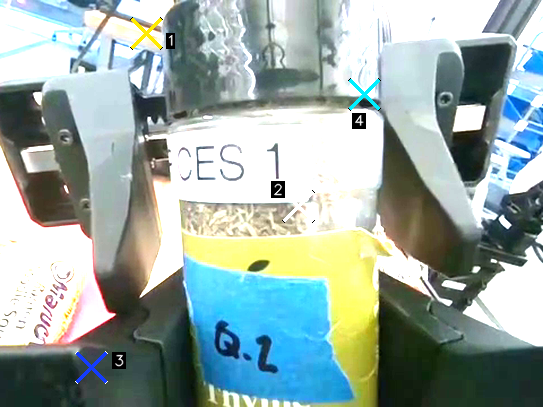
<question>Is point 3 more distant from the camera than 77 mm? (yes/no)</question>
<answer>no</answer>
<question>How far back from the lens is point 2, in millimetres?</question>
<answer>62 mm</answer>
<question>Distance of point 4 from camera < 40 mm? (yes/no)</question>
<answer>no</answer>
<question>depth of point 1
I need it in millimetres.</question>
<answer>1582 mm</answer>
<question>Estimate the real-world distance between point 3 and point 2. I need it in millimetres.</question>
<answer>39 mm</answer>
